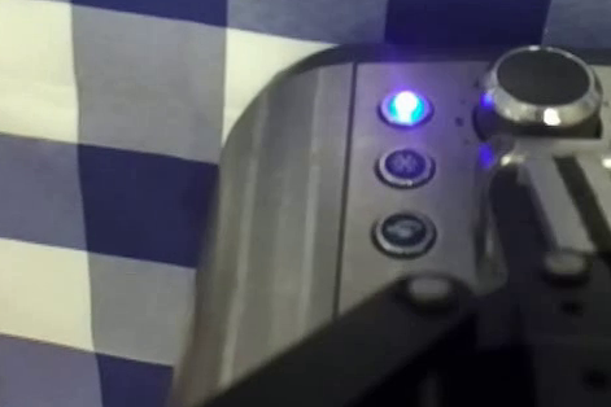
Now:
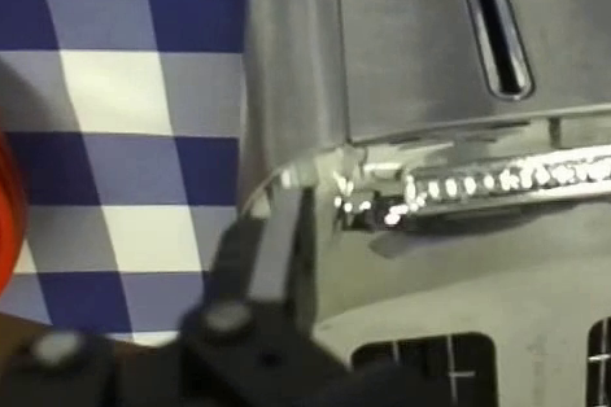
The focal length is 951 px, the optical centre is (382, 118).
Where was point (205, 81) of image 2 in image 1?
[146, 294]
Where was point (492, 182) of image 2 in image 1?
out of view
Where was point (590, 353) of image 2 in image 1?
out of view
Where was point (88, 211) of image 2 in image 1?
out of view
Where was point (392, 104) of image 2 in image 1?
out of view
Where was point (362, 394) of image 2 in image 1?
on the gripper
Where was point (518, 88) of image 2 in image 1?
out of view
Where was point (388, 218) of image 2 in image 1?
out of view
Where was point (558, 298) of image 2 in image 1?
out of view
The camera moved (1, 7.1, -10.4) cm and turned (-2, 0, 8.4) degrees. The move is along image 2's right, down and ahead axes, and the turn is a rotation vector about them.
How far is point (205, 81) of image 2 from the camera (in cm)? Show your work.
Match in image 1: (146, 294)
Lens distortion: small
Corrected for the turn = (146, 294) rotated by (2, 0, -8.4) degrees = (173, 292)
Disparity in y = 292 − 81 = 211 px
Pixels from centre = 292 − 118 = 174 px
Depth = (focal length × move down − pixels from centre × move ahead) ÷ disparity = (951 × 7.1 − 174 × (-10.4)) ÷ 211 = (6752.1 − (-1809.6)) ÷ 211 = 8561.7 ÷ 211 = 40.6 cm
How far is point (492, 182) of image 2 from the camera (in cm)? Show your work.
Match in image 1: out of view, so can't triangulate
Estimated depth ≈ 21.7 cm
